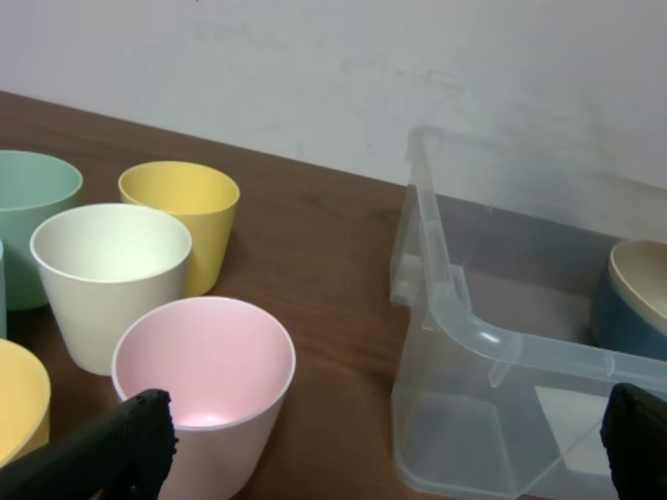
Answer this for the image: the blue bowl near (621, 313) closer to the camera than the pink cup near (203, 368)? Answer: no
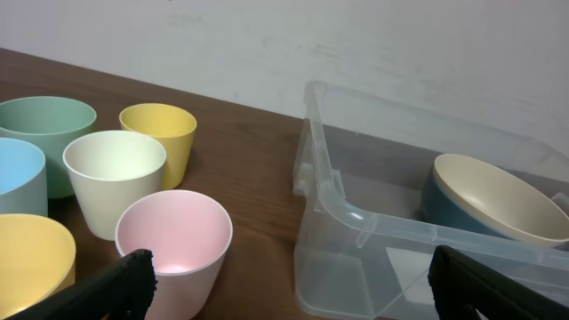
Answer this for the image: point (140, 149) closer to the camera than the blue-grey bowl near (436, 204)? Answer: yes
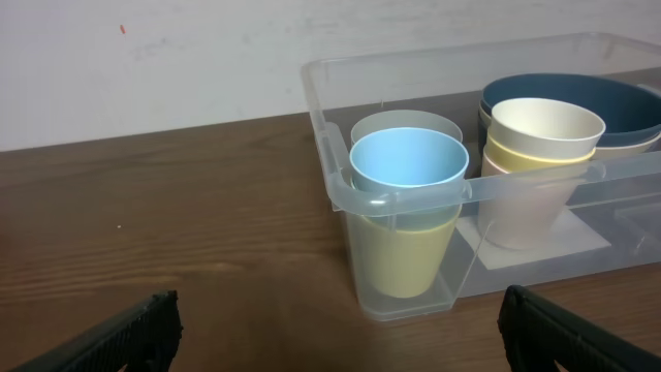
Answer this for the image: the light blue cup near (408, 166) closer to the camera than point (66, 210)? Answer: yes
